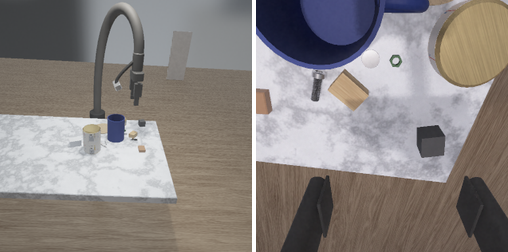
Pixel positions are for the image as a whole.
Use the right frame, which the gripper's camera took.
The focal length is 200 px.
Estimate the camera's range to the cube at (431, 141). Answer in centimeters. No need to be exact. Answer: Approximately 26 centimeters.
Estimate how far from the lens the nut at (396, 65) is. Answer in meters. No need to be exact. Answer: Roughly 0.23 meters.
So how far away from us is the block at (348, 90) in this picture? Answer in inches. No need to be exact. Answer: I'd estimate 9 inches.
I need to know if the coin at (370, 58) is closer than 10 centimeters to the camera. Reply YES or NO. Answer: NO
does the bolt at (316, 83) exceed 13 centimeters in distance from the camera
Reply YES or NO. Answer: YES
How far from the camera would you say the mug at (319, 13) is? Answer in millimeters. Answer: About 204 millimeters.
